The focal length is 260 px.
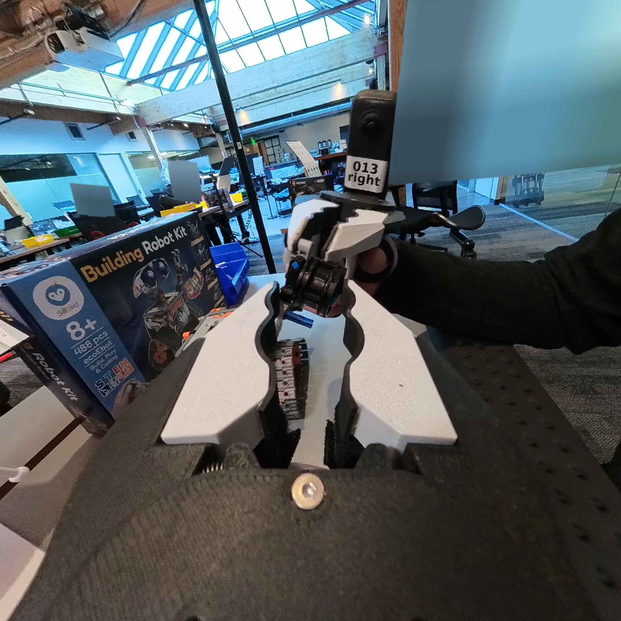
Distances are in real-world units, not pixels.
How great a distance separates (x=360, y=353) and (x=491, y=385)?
277mm

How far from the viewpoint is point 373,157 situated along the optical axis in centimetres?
23.8

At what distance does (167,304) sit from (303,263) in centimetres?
35.3

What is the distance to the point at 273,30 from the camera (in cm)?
499.1

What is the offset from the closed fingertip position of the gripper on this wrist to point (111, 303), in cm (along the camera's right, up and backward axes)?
(-25.0, -0.7, -17.5)

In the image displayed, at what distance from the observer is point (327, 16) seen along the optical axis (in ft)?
16.32

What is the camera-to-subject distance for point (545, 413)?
0.25m

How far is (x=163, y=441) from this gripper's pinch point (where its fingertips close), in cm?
10.7

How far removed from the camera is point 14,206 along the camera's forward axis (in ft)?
15.01

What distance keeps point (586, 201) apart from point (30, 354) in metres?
4.59

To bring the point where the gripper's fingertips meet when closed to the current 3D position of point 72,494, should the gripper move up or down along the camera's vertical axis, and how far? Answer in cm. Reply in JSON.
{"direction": "down", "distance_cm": 5.3}

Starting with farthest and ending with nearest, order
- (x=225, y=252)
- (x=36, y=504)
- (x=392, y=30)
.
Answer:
(x=392, y=30) → (x=225, y=252) → (x=36, y=504)

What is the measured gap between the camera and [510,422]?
0.24m

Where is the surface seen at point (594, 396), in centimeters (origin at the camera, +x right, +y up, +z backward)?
(115.3, -34.7, -105.7)

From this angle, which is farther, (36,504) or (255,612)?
(36,504)

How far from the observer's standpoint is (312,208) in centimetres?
19.2

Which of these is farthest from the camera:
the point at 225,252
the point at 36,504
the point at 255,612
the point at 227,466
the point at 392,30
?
the point at 392,30

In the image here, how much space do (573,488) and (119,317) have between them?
19.04 inches

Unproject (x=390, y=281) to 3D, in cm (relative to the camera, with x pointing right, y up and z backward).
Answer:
(9.9, 3.6, -32.4)

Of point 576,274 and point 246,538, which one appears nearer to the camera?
point 246,538

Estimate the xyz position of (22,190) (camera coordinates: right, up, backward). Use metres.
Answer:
(-5.214, 2.178, -4.722)

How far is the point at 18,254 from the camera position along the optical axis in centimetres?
306.4

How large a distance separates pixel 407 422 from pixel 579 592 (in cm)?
3.4

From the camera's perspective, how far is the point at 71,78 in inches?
181.62

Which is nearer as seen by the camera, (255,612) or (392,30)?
(255,612)

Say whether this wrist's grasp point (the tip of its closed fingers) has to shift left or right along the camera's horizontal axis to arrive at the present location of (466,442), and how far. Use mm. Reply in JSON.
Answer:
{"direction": "right", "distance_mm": 36}
